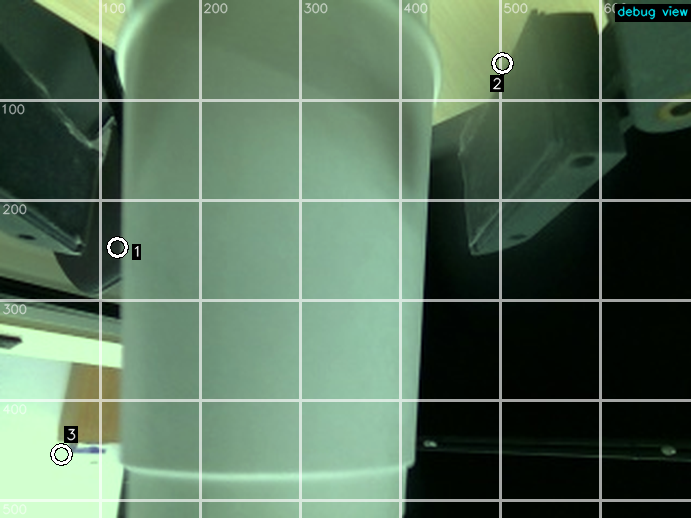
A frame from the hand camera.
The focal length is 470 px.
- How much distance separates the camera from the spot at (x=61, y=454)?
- 379.6 centimetres
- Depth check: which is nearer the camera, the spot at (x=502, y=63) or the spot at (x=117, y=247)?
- the spot at (x=502, y=63)
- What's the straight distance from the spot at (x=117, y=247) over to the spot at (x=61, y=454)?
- 399.7 centimetres
